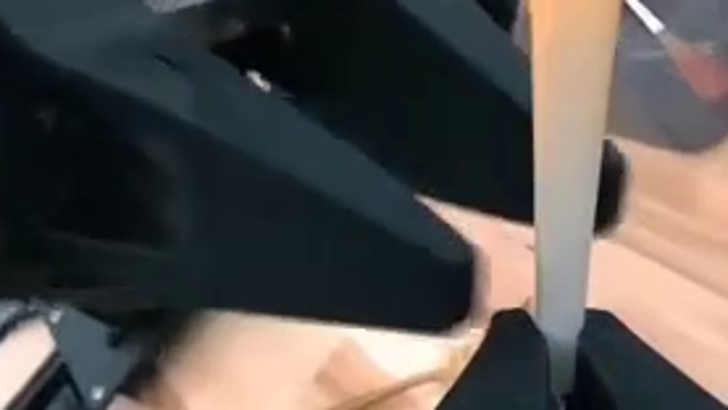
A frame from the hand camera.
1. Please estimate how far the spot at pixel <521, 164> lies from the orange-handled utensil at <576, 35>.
4.5 centimeters
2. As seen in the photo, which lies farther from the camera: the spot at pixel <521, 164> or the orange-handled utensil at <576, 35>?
The spot at pixel <521, 164>
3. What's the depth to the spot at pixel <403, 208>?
9.9 centimeters
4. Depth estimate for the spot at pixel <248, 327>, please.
51.6 centimeters
